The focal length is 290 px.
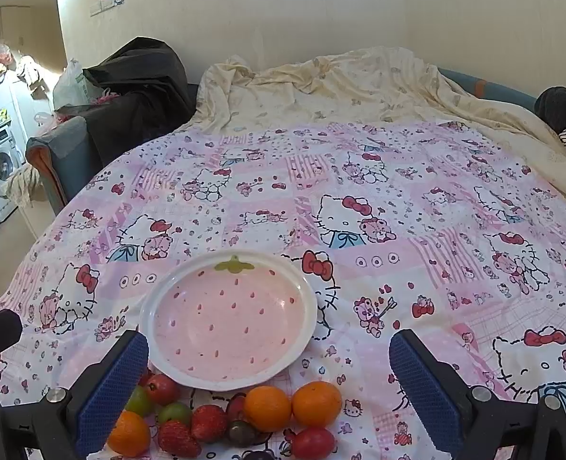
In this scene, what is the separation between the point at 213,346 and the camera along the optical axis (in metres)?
0.293

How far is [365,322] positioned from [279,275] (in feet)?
0.393

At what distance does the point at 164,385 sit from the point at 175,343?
0.072 m

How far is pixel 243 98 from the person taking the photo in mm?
1269

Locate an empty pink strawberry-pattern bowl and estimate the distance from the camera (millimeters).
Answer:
(227, 318), 325 millimeters

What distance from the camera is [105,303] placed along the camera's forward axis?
13.04 inches

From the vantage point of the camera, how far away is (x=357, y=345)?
0.885 feet

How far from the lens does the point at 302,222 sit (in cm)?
43.3

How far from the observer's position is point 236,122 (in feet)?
3.498

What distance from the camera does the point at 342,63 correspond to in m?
1.280

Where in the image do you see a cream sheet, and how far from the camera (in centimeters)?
[366, 84], 124.1 centimeters

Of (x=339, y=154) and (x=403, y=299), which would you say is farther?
(x=339, y=154)

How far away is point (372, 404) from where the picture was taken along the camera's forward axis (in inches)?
8.43

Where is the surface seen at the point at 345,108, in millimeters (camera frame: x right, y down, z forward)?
(250, -483, 1082)

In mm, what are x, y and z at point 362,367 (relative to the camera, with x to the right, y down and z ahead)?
(74, 125, 241)

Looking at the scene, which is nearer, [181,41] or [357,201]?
[357,201]

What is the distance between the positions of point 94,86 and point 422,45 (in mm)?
1694

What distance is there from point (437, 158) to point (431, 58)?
1.107 meters

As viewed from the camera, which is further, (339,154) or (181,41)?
(181,41)
